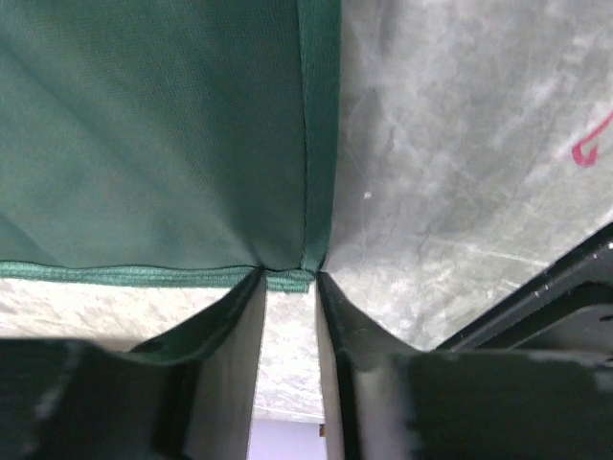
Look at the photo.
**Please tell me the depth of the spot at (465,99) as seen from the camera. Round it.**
9 centimeters from the camera.

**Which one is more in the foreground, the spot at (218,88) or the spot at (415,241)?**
Should be the spot at (218,88).

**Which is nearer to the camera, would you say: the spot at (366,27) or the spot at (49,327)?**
the spot at (366,27)

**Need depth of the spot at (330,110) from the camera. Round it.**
9 centimeters.

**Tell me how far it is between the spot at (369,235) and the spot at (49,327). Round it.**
The distance is about 21 centimeters.

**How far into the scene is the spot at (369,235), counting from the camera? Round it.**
The depth is 13 centimeters.

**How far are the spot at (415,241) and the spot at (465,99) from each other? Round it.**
I'd say 6 centimeters.

